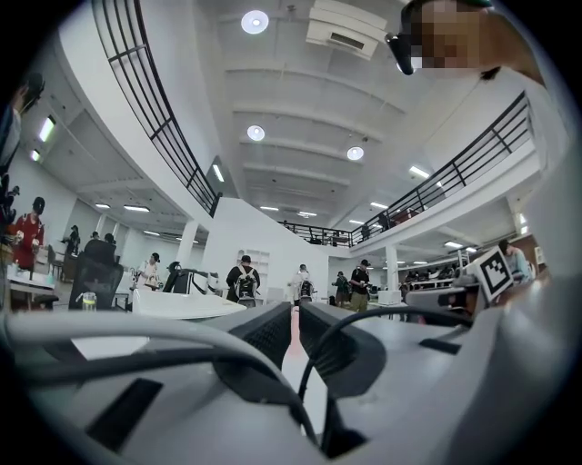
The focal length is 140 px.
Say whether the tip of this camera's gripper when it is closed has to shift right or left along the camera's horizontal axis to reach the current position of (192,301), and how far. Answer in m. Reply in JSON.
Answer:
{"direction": "left", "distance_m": 0.430}

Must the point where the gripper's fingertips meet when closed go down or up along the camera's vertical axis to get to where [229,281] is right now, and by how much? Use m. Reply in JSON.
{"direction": "down", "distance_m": 0.818}

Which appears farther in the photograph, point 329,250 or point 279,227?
point 329,250

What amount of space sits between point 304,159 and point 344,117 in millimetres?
2468

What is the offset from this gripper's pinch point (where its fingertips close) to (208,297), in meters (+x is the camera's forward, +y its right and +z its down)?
(0.506, -0.447, 0.288)

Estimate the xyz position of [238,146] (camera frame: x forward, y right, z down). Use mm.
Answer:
(5106, -2307, -3707)

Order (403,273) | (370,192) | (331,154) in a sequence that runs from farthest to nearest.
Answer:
(370,192), (331,154), (403,273)

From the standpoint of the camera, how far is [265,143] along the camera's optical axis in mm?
5058

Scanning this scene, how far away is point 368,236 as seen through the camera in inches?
234.84

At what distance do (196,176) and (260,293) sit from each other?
150.61 inches

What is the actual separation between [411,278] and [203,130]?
290.51 inches

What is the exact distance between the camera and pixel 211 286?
3.158 m

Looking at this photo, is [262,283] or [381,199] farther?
[381,199]

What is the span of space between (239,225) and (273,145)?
3.692m

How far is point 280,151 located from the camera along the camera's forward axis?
545.4 centimetres

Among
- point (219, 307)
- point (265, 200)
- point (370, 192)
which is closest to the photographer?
point (219, 307)

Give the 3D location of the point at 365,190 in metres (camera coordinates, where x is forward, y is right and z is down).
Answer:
(6.231, 3.630, -2.127)

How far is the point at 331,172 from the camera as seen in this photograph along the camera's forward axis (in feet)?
20.751

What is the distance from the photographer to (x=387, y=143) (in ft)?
14.277

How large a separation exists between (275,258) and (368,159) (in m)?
5.852

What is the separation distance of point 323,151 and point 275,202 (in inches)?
181.70

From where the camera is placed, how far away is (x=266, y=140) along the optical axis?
4.956 meters

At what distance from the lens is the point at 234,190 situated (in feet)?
20.878

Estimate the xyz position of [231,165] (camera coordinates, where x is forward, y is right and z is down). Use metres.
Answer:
(5.033, -2.503, -2.756)

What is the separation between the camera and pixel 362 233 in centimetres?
643.7

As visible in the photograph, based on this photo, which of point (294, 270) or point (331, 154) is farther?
point (331, 154)

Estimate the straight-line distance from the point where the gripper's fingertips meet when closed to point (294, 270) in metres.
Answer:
4.256
